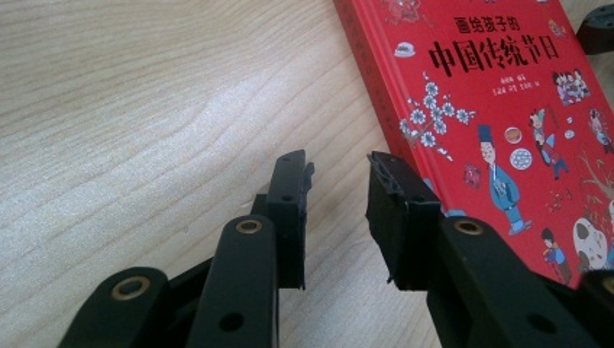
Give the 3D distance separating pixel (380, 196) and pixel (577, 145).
6.2 in
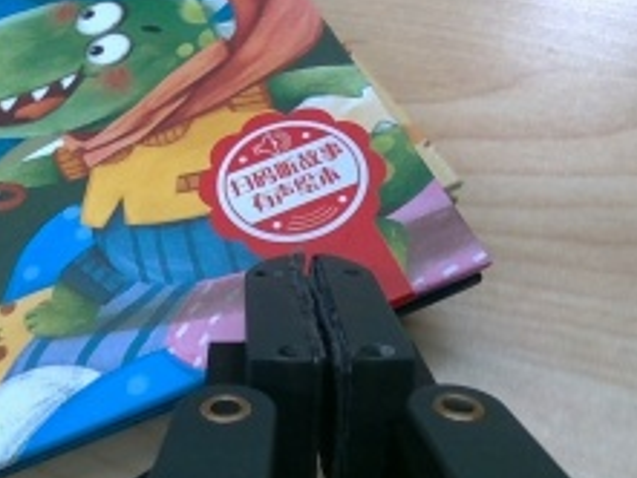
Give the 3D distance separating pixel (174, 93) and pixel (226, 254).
2.2 in
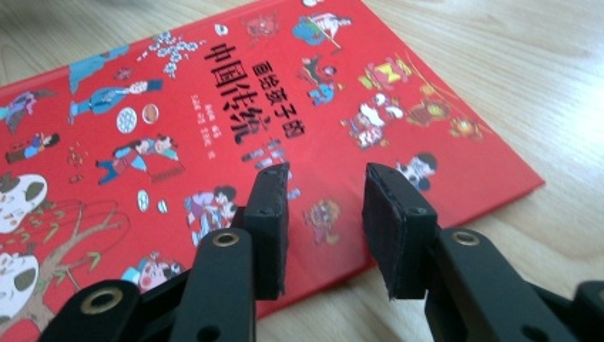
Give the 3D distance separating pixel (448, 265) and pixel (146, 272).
3.9 in
